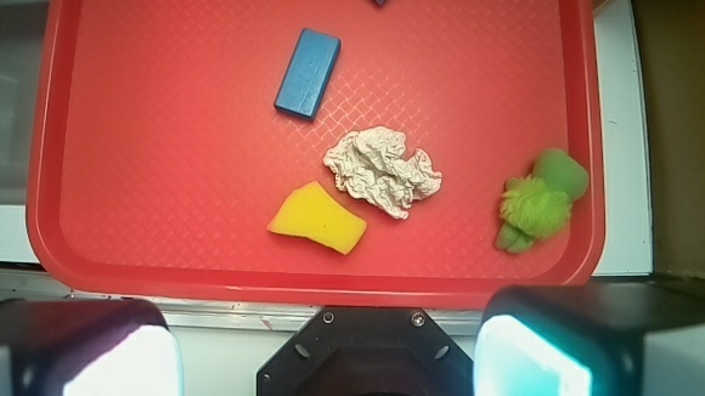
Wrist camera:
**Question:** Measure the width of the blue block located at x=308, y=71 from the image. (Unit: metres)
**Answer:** approx. 0.029 m

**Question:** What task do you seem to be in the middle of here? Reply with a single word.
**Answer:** Picking

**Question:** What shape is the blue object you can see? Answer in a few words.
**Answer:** A rectangular block

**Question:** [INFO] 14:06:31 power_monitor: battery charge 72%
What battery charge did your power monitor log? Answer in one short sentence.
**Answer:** The battery charge was logged as 72%.

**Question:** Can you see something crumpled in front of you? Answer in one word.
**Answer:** Yes

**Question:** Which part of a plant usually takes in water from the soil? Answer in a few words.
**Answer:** The roots

